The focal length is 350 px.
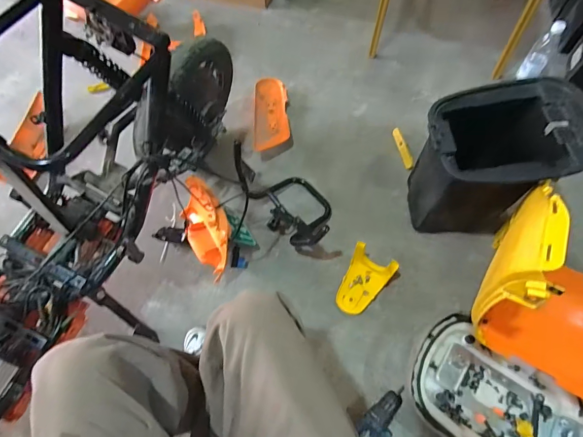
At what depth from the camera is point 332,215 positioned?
103.3cm

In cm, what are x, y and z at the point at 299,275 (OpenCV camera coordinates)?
(2.2, 14.9, 93.5)

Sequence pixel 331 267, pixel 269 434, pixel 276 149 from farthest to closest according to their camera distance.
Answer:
pixel 276 149 > pixel 331 267 > pixel 269 434

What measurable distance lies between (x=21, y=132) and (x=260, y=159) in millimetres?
734

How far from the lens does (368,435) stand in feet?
2.40

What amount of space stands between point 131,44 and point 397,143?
80.0 centimetres

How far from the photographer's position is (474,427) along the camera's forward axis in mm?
716

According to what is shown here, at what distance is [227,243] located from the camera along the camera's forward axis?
31.95 inches

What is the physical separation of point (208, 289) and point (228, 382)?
18.86 inches

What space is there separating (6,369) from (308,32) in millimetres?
1369

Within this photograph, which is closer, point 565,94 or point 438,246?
point 565,94

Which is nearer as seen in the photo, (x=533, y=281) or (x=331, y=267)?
(x=533, y=281)

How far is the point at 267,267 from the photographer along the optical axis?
37.30 inches

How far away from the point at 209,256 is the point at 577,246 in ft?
3.32

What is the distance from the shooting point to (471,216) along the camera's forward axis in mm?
911

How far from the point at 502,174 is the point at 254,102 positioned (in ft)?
2.63

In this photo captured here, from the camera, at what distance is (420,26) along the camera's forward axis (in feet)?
4.63

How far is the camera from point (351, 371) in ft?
2.71

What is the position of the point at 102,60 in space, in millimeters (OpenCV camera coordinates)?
(-368, -308, 692)

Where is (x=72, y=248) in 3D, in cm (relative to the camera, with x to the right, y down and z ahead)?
(-46.8, 6.3, 75.9)

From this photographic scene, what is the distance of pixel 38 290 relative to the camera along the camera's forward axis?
2.239 feet

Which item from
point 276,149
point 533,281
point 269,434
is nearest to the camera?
point 269,434

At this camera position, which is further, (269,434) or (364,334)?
(364,334)
